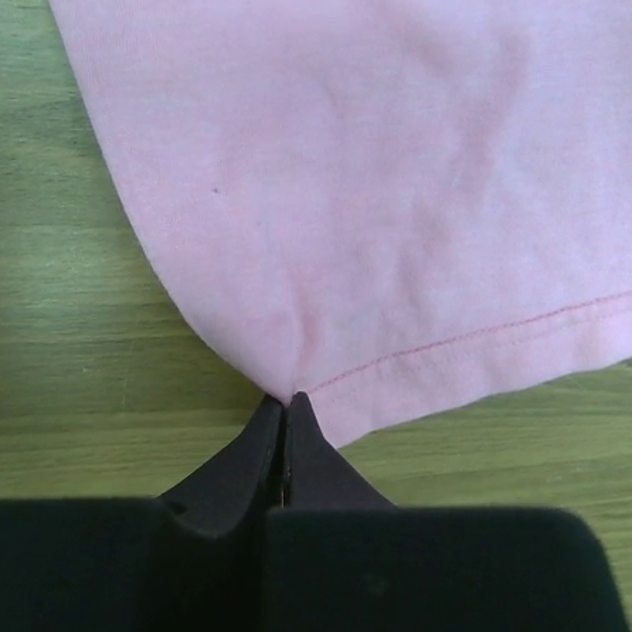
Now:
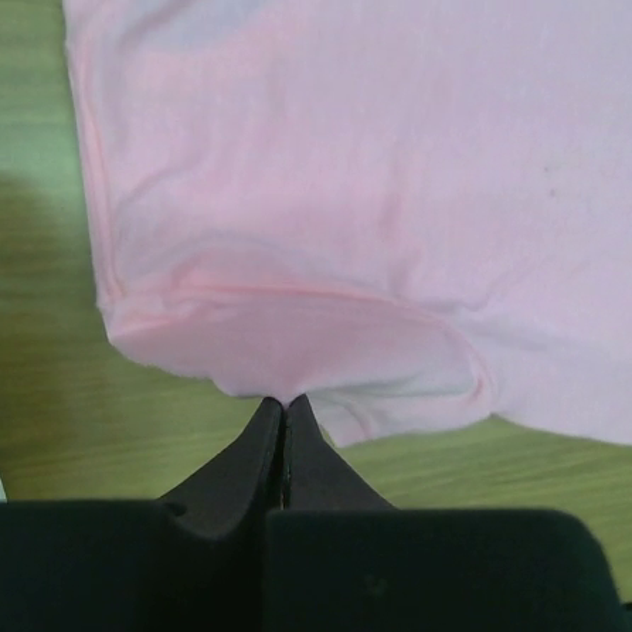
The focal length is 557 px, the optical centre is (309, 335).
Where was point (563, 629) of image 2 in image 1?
on the gripper
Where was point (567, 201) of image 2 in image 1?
out of view
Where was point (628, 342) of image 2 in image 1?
out of view
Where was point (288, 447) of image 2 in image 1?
on the gripper
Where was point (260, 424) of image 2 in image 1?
on the gripper
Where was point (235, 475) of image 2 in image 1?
on the gripper
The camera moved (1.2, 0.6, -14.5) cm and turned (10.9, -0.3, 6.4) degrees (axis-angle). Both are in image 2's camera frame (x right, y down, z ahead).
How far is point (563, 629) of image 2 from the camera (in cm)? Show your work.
In image 1: it moves with the camera, so can't triangulate
Depth: about 2.9 cm
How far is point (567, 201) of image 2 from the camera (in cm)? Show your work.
In image 1: out of view, so can't triangulate
Depth: about 31.2 cm
